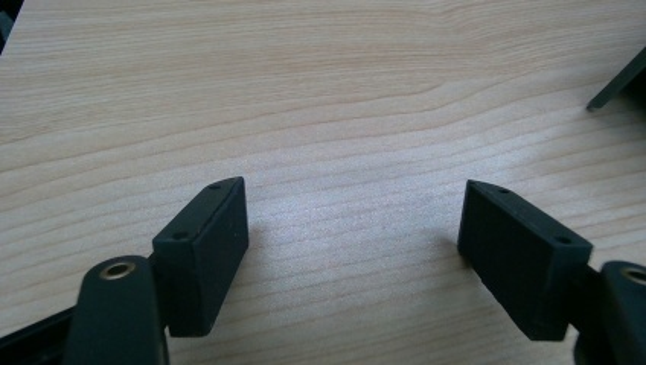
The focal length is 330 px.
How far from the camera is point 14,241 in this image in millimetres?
110

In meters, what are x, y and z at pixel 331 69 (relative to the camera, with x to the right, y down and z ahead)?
(0.004, -0.051, 0.149)

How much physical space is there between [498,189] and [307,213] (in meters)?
0.060

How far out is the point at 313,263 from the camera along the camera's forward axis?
0.108 meters

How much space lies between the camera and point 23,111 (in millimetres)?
135

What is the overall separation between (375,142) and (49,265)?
0.120 m

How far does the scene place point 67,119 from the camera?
13.3 cm

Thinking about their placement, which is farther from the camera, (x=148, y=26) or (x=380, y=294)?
(x=148, y=26)

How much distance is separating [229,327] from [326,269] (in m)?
0.034

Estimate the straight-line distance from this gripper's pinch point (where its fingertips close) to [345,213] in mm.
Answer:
5

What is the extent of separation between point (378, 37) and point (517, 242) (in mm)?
122

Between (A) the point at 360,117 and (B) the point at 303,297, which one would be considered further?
(A) the point at 360,117

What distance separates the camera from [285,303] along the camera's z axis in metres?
0.102

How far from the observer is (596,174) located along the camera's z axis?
12.4cm

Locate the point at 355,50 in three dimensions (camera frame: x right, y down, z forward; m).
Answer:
(0.015, -0.062, 0.154)

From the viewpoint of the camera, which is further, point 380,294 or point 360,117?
point 360,117

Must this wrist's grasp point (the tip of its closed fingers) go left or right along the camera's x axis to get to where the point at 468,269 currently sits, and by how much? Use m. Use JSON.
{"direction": "right", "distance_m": 0.038}

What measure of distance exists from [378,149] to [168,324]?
9.1 centimetres

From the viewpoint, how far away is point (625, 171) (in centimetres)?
12.5

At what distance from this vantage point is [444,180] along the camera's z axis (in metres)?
0.123

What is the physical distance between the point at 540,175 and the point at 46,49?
22.0cm

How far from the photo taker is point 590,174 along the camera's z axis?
4.89 inches

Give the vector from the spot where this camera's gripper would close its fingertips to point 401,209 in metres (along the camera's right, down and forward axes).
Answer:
(0.018, 0.002, 0.004)

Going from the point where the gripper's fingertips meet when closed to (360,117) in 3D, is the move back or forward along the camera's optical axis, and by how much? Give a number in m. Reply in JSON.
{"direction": "forward", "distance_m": 0.023}

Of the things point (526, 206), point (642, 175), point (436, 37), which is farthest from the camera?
point (436, 37)

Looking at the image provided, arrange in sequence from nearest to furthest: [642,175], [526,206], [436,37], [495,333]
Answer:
1. [526,206]
2. [495,333]
3. [642,175]
4. [436,37]

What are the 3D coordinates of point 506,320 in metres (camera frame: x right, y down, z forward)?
(0.056, 0.042, 0.100)
